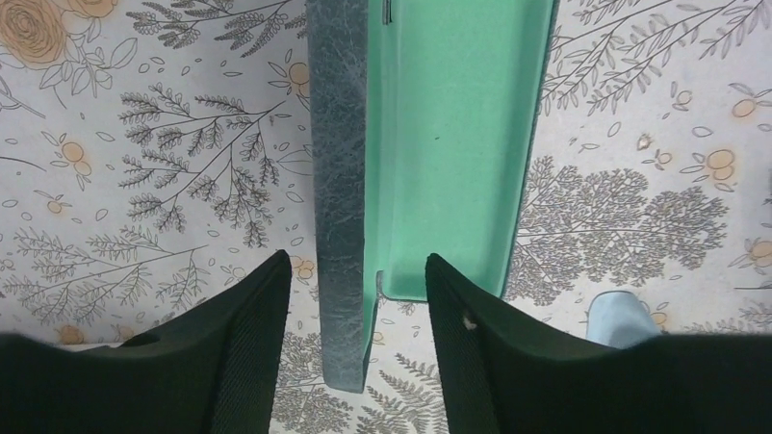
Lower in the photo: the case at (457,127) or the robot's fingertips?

the robot's fingertips

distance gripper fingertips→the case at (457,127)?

roughly 0.089 m

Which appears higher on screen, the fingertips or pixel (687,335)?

the fingertips

